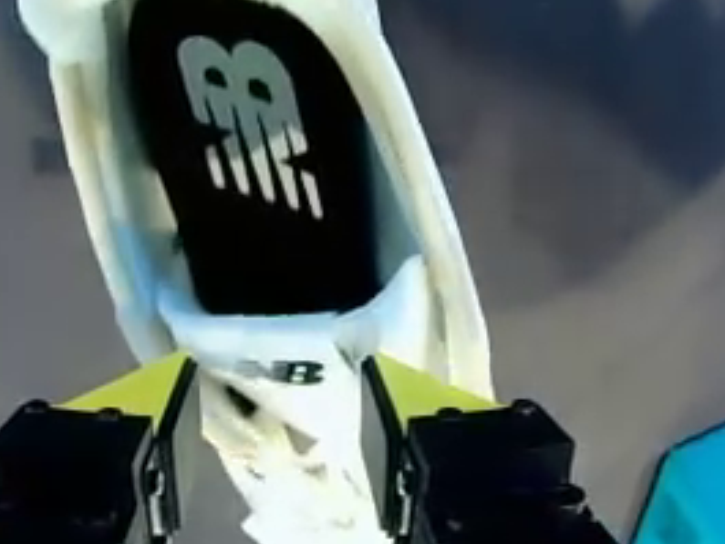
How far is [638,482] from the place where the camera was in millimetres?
320

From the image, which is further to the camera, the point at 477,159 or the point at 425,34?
the point at 477,159

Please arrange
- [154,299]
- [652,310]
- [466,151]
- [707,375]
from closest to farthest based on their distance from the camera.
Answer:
1. [154,299]
2. [466,151]
3. [652,310]
4. [707,375]

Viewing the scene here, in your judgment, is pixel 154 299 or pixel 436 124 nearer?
pixel 154 299

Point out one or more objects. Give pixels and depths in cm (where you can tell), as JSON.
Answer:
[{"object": "white tongue", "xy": [280, 493]}, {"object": "black insole", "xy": [242, 151], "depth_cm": 15.7}]

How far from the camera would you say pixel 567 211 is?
0.23 m

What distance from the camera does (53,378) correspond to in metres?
0.23

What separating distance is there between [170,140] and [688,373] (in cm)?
28.6

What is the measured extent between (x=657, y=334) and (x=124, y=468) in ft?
0.87

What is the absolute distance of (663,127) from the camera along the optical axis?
216mm

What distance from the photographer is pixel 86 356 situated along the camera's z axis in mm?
224

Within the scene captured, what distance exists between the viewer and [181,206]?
0.537 ft

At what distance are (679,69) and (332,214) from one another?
160 millimetres

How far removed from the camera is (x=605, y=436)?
29.1cm

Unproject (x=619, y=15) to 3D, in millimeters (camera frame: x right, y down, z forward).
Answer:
(103, -92, 192)

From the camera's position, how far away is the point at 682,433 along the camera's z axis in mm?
307

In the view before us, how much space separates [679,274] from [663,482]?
14.7 centimetres

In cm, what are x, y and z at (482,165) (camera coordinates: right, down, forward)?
(4.5, -3.8, 21.0)
